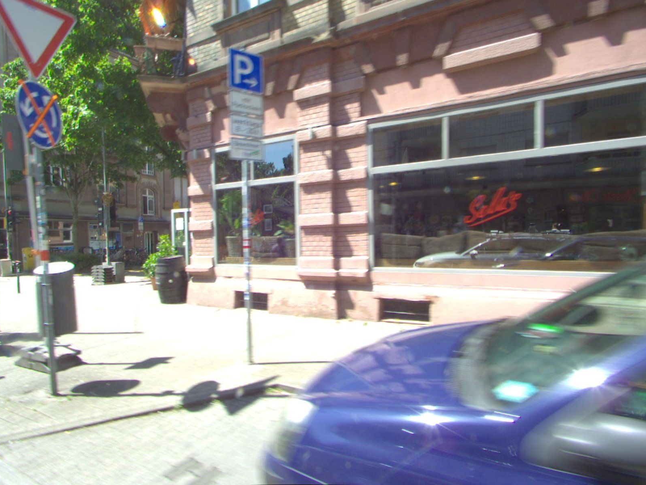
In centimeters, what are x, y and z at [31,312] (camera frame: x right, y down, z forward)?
(-595, 137, 773)

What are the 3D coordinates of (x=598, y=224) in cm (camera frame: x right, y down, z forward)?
(486, -31, 734)

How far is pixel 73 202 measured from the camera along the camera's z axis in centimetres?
2220

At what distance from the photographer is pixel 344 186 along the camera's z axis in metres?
6.64

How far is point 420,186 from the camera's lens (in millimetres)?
11528

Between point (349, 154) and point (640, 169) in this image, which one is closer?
point (640, 169)

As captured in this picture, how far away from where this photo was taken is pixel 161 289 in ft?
27.3

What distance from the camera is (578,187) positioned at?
32.1ft

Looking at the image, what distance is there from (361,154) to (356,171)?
0.91 feet

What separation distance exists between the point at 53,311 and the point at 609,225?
338 inches

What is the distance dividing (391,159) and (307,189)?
4.90 m

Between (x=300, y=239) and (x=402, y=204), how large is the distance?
17.9 ft

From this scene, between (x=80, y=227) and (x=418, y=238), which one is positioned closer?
(x=418, y=238)

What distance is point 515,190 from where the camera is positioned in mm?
11719

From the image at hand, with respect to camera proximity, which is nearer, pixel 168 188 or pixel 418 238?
pixel 418 238

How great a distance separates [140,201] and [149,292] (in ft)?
81.1

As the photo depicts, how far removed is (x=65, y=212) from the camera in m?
26.6

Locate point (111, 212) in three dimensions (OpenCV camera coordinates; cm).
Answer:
(-840, -113, 1526)

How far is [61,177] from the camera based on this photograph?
87.4 ft

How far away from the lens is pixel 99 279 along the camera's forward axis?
14.5 m

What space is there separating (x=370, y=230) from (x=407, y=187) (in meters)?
4.37

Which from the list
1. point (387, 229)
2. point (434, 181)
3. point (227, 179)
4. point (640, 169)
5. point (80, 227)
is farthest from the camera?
point (80, 227)

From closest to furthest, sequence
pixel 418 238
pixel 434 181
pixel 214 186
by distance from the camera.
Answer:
pixel 418 238 < pixel 214 186 < pixel 434 181
